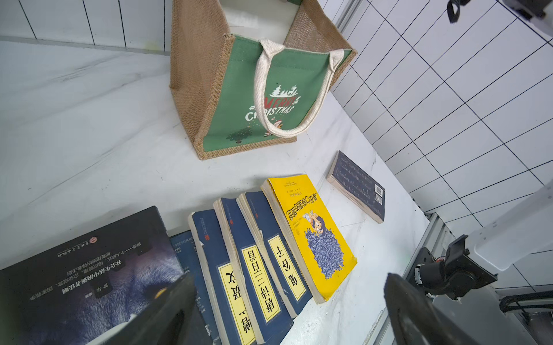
Looking at the frame, which way is the dark book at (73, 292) from the white handle, up or down?
Down.
Given that the dark book won't move, must the white handle go left or right to reach it?
Left.
Looking at this image, if the gripper moves 40cm forward, will the fingertips stop short of the white handle?
Nope.
Which way does the dark book have to go in the picture to reach the canvas bag at (235, 74)? Up or down?
Up.
